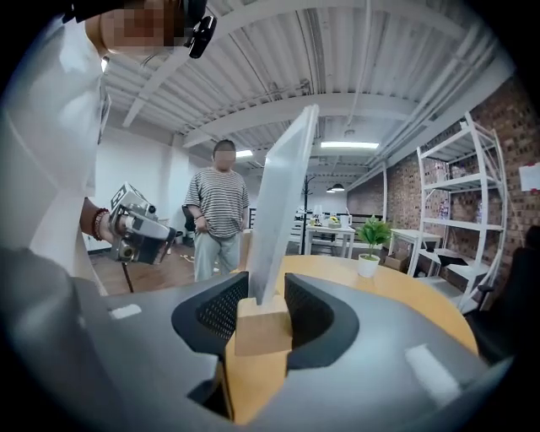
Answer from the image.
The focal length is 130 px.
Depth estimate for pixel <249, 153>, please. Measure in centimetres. 316.6 centimetres
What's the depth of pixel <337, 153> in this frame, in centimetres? 334.9 centimetres
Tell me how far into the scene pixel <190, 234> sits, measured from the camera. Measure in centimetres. 350.2 centimetres
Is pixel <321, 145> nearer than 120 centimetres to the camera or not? No
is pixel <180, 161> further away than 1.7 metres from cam Yes
